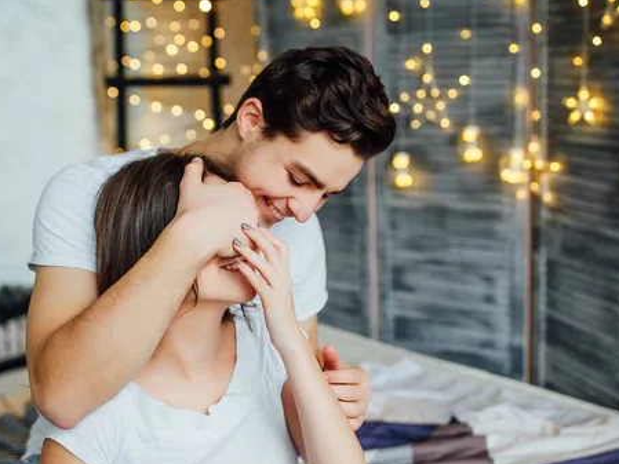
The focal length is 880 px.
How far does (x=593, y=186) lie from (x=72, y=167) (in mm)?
1760

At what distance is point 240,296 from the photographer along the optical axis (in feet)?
4.41

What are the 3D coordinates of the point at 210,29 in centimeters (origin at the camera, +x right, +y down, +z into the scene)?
(-45, -91, 398)

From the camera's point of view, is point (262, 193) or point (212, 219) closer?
point (212, 219)

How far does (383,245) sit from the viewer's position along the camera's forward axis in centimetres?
356

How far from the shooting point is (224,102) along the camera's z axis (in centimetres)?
438

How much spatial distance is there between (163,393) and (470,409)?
1.36m

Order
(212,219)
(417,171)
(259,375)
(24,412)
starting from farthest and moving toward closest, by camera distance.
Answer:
1. (417,171)
2. (24,412)
3. (259,375)
4. (212,219)

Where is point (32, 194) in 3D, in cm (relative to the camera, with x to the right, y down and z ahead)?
(-124, -17, 396)

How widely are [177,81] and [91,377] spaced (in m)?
2.90

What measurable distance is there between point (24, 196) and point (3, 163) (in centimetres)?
17

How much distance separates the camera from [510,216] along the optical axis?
3.11 meters

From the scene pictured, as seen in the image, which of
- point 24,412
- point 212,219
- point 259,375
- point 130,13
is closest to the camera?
point 212,219

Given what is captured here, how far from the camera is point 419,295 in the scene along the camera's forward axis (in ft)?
11.4

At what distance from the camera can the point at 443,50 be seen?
3.20 m

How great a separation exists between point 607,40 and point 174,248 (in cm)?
185

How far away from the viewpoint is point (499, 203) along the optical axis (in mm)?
3134

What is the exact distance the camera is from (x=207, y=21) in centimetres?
400

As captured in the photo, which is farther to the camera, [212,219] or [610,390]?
[610,390]

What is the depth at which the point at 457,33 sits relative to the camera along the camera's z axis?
3.16 meters

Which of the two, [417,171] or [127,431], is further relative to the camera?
[417,171]

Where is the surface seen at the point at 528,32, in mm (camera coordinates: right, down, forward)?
(731, -666, 2949)

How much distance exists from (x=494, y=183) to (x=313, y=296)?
4.75ft
